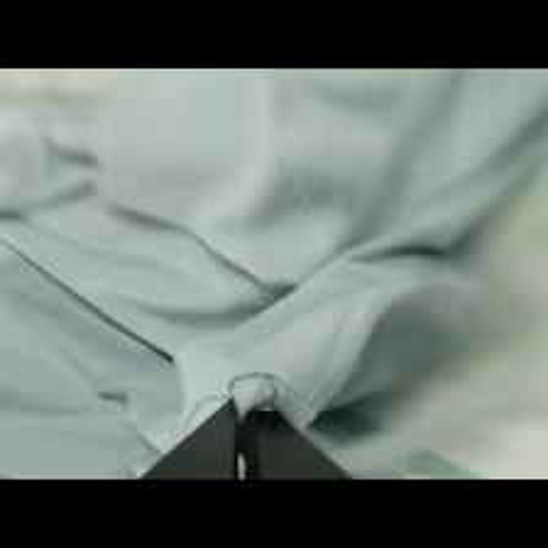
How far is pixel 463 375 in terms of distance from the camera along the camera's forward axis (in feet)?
1.043

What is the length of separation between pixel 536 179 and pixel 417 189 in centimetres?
5.9

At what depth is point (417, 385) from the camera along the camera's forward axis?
332 mm

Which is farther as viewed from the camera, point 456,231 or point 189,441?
point 456,231

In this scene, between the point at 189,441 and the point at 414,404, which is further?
the point at 414,404

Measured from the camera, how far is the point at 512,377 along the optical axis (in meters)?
0.301

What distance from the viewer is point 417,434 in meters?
0.337

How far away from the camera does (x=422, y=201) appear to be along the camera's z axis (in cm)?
31.5

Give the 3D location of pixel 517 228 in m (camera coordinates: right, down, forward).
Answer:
(0.145, -0.040, 0.291)

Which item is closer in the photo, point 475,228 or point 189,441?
point 189,441

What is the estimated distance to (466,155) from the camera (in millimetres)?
298

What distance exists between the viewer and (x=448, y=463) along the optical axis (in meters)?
0.325

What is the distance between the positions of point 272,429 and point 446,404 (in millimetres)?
197

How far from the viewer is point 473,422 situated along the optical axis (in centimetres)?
31.5

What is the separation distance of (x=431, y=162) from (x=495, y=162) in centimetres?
3.3

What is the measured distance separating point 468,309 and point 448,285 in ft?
0.056

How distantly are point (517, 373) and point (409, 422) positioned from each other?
0.069m

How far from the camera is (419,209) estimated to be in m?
0.316

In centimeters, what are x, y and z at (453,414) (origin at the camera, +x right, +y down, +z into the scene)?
(12.4, 6.3, 32.2)

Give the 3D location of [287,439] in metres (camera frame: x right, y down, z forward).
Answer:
(0.014, 0.037, 0.155)

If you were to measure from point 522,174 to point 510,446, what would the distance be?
0.472 feet
